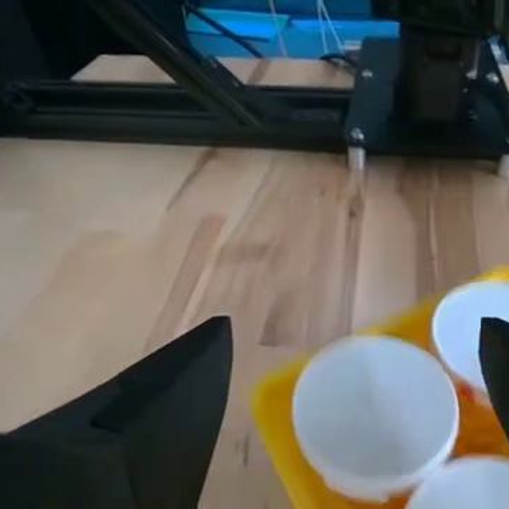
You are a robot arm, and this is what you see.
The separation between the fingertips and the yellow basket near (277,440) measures four centimetres.
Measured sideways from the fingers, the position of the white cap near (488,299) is four centimetres to the right.
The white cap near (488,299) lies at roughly fifteen centimetres from the camera.
